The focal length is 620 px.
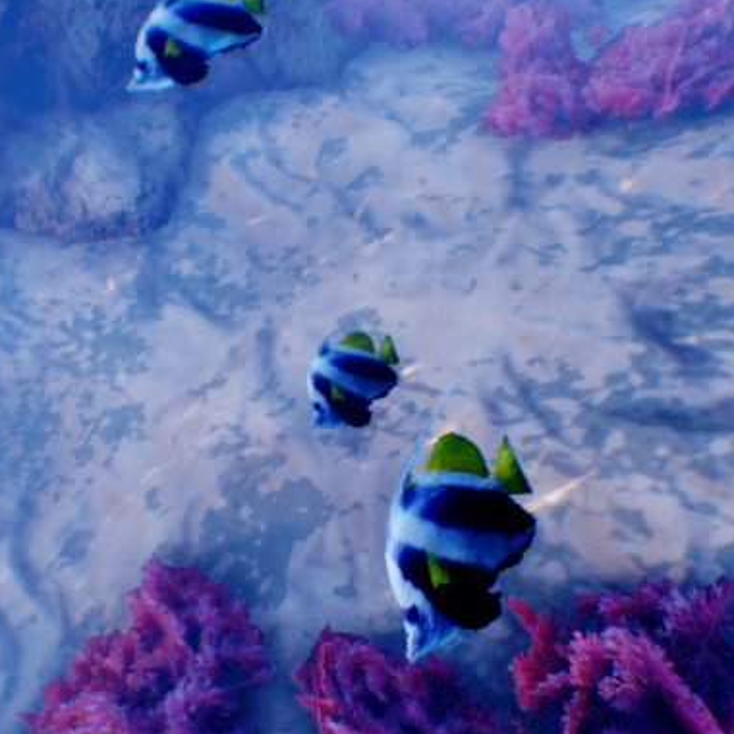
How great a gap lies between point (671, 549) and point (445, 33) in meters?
8.09

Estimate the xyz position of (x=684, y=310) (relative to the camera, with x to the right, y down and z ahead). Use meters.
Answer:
(2.19, -0.34, 4.60)

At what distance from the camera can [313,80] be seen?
28.4ft

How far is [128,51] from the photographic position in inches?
304

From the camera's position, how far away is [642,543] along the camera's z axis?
3578 mm

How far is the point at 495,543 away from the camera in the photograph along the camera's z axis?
157 cm

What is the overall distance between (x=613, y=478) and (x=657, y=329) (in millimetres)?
1240

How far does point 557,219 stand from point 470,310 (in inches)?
46.3

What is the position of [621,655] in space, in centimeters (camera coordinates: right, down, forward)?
(118, 136, 279)

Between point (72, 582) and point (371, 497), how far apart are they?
2.68 metres

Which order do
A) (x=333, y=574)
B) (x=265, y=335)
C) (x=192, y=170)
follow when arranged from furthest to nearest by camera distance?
(x=192, y=170) → (x=265, y=335) → (x=333, y=574)

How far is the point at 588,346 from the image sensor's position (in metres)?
4.66

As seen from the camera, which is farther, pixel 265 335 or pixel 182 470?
pixel 265 335

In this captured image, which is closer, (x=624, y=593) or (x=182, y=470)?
(x=624, y=593)

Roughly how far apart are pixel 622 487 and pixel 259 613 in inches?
98.8

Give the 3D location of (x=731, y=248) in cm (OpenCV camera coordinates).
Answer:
(260, -79, 485)

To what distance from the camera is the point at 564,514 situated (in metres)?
3.85

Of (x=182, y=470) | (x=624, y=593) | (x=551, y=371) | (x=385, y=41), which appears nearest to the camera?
(x=624, y=593)

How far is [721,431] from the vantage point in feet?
12.8

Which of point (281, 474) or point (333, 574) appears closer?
point (333, 574)

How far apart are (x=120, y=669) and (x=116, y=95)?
22.8 feet

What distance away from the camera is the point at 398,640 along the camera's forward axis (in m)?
3.63

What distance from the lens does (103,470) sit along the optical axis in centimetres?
559
